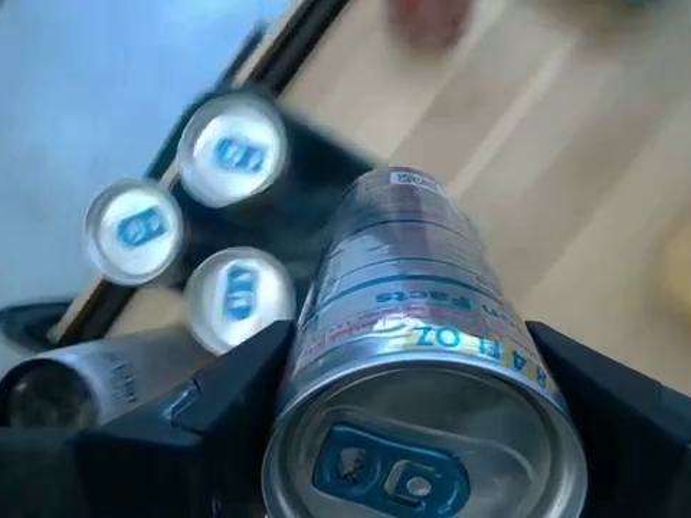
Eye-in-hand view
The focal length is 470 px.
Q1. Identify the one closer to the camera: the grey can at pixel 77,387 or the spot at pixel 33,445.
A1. The spot at pixel 33,445, it seems.

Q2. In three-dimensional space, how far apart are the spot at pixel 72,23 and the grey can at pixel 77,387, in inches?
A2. The distance is about 57.0in.

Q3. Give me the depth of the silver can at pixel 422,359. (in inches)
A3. The depth is 2.6in.

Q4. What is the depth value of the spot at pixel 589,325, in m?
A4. I'd say 0.333m.

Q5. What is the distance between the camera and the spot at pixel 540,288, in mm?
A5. Close to 338mm.

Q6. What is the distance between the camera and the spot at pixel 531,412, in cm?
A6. It's about 7.2cm away.

